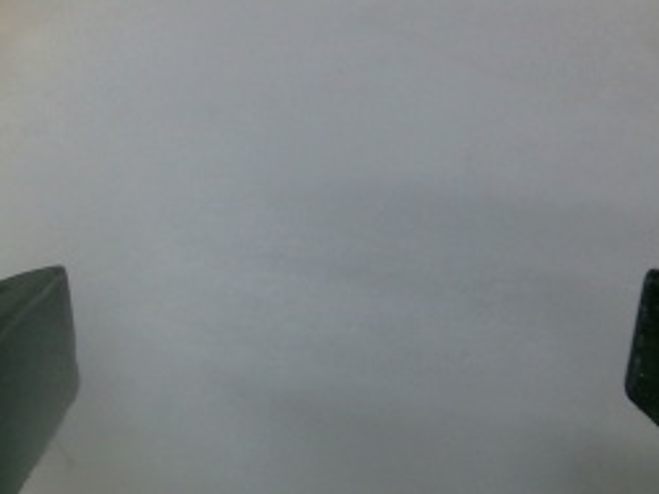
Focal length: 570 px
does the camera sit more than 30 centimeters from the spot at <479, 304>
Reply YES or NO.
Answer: NO
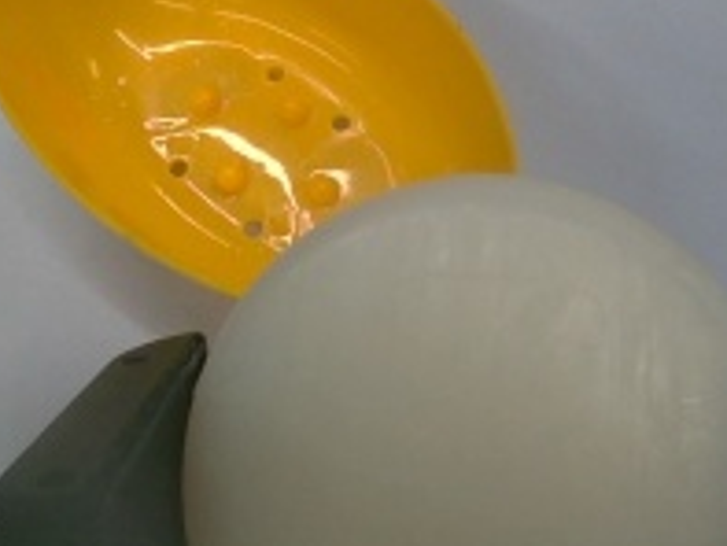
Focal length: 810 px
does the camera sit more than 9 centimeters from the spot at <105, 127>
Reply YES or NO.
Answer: YES
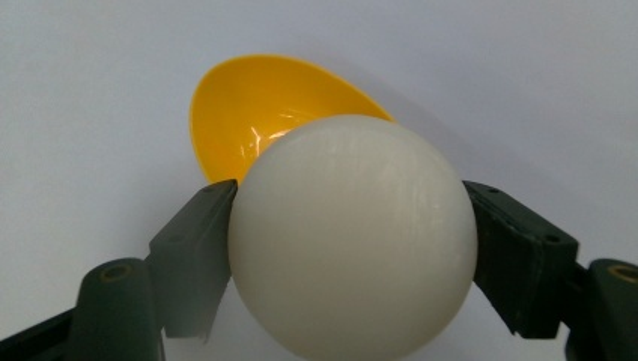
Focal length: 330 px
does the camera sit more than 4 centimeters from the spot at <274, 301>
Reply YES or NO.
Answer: YES
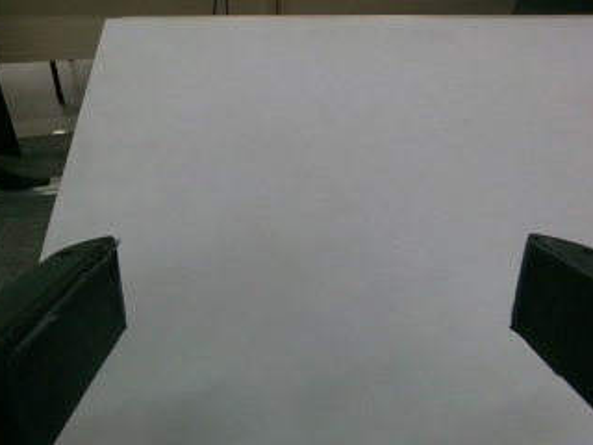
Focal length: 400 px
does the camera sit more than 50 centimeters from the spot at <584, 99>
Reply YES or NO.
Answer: NO
